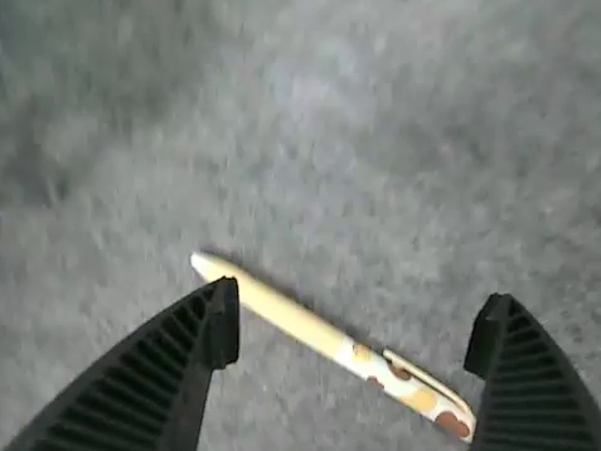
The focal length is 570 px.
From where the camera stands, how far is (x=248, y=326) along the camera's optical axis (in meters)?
0.236

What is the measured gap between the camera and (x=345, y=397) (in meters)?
0.240

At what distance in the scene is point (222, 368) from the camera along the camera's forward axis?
0.122 metres

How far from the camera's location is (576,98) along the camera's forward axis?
0.232 meters

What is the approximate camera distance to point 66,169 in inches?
8.91

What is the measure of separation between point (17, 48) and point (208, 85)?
7.7 cm

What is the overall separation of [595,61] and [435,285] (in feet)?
0.365

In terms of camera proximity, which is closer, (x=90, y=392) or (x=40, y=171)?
(x=90, y=392)

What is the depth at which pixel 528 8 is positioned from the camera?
9.00 inches

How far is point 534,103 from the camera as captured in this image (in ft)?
0.759

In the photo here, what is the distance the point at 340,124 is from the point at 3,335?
0.162 meters

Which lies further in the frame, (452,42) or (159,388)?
(452,42)

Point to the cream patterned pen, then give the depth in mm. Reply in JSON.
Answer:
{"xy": [289, 316], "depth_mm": 232}

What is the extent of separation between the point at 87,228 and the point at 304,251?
0.289 ft

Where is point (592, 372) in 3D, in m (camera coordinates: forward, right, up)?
(0.242, 0.121, -0.061)

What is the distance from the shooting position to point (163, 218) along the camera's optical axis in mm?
230

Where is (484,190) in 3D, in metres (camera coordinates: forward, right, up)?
(0.233, 0.075, 0.014)
